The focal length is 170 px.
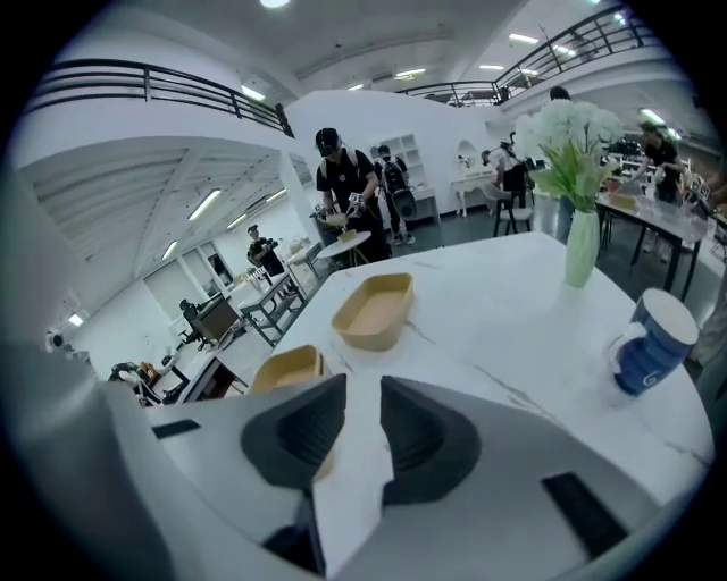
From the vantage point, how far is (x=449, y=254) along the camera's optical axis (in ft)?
1.381

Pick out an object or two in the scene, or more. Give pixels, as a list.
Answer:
- blue cup (650, 338)

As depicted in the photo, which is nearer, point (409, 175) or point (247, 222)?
point (409, 175)

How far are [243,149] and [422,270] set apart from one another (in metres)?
3.019

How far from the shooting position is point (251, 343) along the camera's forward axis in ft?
7.769

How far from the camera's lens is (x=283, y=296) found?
2.397m

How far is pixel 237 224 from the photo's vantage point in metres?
4.411

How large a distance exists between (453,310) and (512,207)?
6.067 ft

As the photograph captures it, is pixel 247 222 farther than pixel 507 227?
Yes

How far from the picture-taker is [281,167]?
2514 mm

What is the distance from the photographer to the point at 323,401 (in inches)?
3.18

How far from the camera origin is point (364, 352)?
0.263 meters

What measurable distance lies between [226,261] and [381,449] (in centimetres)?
668.3

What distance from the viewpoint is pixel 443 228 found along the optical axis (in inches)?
111.49

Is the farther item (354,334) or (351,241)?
(351,241)

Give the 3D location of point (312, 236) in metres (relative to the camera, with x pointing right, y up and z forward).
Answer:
(-1.012, 1.042, 3.103)

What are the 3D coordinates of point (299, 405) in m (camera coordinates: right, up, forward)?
(-0.029, -0.051, 0.065)

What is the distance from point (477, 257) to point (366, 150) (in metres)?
3.564
